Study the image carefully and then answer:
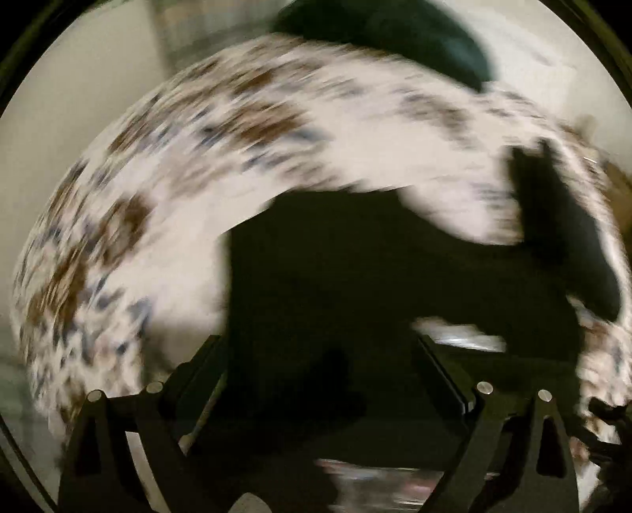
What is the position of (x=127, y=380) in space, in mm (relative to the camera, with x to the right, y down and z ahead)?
(-209, 123, 179)

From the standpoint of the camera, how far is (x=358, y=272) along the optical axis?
22.6cm

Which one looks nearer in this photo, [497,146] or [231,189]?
[231,189]

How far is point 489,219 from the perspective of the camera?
0.862 ft

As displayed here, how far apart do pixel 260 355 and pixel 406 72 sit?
77.8 centimetres

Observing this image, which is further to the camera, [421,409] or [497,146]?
[497,146]

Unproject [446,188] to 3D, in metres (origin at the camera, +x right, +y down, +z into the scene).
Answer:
(0.174, -0.109, 0.283)

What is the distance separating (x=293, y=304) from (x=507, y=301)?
0.235m

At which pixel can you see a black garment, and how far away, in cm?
(355, 268), 22.8 cm

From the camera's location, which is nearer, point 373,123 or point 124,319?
point 124,319

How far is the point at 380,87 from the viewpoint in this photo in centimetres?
41.6

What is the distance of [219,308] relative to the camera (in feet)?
0.711

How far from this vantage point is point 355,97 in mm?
385

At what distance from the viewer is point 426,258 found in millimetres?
232

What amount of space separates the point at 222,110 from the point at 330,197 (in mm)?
310

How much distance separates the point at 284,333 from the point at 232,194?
180 mm

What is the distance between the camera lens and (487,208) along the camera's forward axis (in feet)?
0.888

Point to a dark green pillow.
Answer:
(415, 35)

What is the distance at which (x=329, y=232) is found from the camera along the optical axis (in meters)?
0.245

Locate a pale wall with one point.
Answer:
[79,79]
